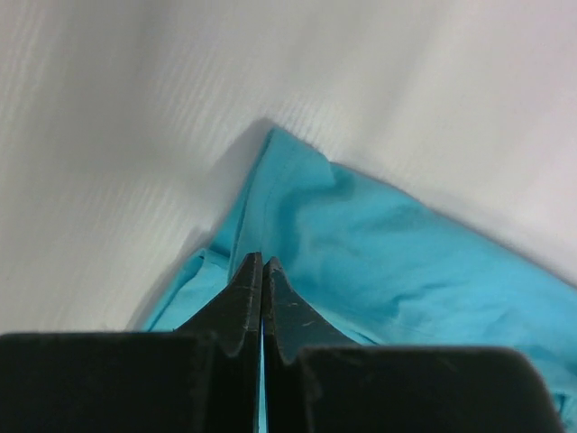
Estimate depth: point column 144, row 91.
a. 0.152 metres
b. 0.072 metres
a
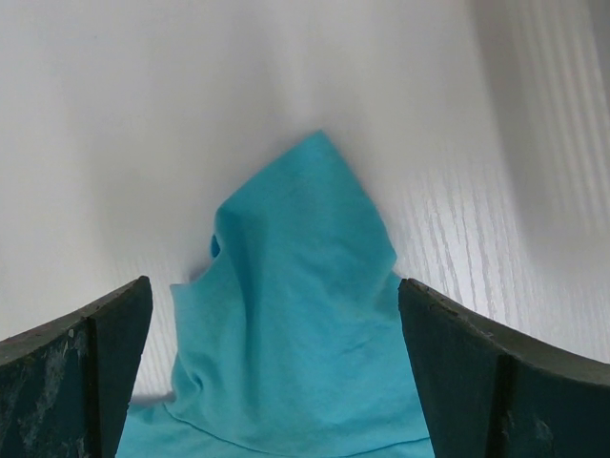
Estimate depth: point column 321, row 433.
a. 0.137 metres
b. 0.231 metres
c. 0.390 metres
b
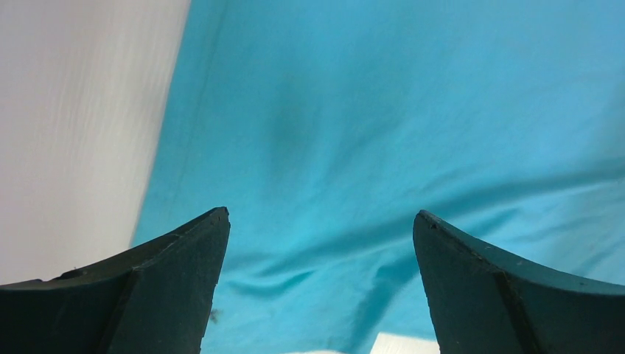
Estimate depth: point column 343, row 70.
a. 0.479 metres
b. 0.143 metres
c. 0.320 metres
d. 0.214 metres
d
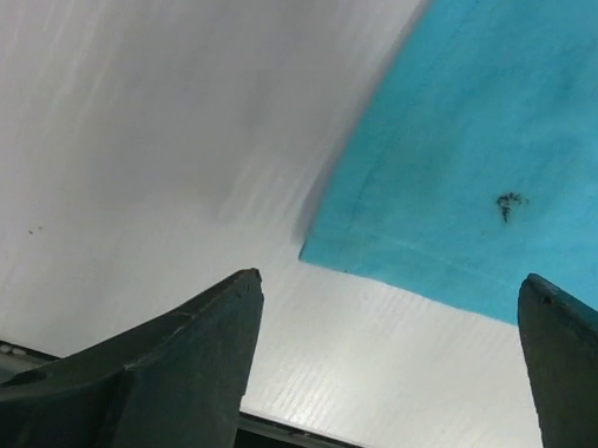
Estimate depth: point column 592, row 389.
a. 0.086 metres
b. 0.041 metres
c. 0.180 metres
a
